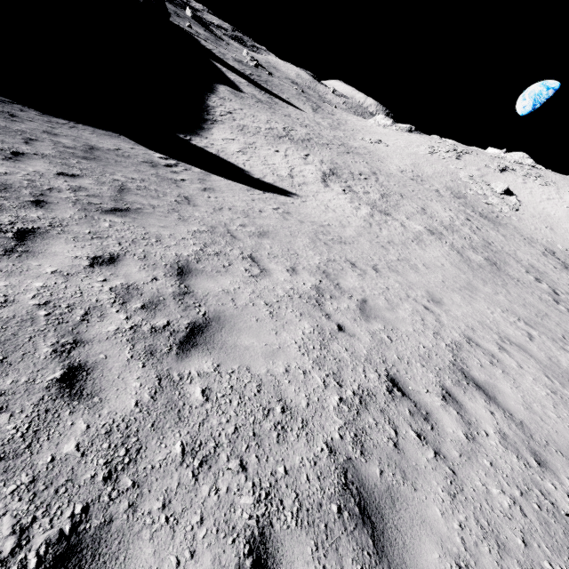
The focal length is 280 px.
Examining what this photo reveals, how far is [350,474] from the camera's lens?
2.70 metres

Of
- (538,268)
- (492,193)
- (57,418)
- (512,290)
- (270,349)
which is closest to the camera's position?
(57,418)

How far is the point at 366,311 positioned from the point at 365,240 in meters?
7.69

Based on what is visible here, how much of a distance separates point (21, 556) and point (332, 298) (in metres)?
5.77

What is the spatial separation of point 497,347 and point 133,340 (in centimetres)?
848

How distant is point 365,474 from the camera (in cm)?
277

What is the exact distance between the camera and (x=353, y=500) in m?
2.48

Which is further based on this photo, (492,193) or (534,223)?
(492,193)

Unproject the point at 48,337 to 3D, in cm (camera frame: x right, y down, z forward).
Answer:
(-221, 50, 267)

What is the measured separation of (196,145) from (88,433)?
19.5 metres

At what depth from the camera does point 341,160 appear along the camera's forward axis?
29.9m

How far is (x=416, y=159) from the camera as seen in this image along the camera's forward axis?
45.8 meters

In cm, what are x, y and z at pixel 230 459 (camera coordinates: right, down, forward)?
(-45, 145, 237)

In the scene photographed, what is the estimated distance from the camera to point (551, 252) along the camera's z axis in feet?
91.7

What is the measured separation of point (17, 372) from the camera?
2.25m

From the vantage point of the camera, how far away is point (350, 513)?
238 cm

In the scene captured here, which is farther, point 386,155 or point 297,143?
point 386,155

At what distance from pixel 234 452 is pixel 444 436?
2.92 metres

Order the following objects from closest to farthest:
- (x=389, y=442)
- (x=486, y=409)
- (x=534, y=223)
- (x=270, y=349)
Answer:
(x=389, y=442)
(x=270, y=349)
(x=486, y=409)
(x=534, y=223)

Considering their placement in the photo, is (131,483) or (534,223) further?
(534,223)

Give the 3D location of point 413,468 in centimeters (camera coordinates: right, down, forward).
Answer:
(140, 199, 307)

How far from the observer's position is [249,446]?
2.53 meters

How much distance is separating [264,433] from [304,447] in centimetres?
42
